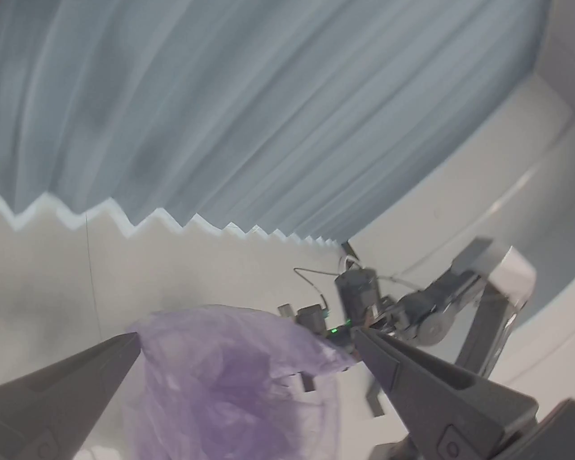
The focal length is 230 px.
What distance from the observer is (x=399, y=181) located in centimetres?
166.9

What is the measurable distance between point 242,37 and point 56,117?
452 mm

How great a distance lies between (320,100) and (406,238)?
181.1cm

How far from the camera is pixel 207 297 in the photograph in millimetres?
800

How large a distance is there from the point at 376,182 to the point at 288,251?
71.6cm

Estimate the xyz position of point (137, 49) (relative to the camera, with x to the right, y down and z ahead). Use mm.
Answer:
(-263, -338, 297)

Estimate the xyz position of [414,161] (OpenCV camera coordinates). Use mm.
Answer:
(892, -457, 1504)

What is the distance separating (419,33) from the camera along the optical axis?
0.59m

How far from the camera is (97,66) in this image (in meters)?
0.30

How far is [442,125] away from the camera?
4.115 feet

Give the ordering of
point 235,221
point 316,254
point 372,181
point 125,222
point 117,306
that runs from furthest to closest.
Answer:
1. point 316,254
2. point 372,181
3. point 235,221
4. point 125,222
5. point 117,306

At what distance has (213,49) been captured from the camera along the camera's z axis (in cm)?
42.9

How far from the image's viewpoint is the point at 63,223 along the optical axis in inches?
19.22

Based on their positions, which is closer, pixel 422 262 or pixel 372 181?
pixel 372 181

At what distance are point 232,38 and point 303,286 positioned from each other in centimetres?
124.6

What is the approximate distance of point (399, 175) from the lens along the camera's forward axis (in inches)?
62.23

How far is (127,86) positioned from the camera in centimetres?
33.4

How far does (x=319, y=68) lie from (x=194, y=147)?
0.41 meters

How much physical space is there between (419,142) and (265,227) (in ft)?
3.44

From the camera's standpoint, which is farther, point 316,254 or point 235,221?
point 316,254

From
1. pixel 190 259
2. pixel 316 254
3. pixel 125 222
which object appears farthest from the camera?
pixel 316 254

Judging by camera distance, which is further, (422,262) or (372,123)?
(422,262)

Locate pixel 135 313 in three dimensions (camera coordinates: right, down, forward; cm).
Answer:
(-42.5, 24.8, 55.7)
